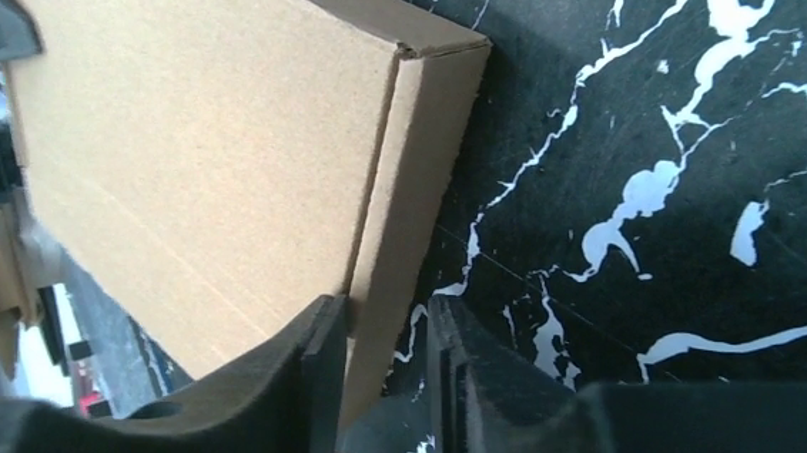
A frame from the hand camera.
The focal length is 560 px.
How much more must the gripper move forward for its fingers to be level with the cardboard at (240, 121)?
3.7 centimeters forward.
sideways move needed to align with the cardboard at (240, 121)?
Close to 3.8 centimeters left.
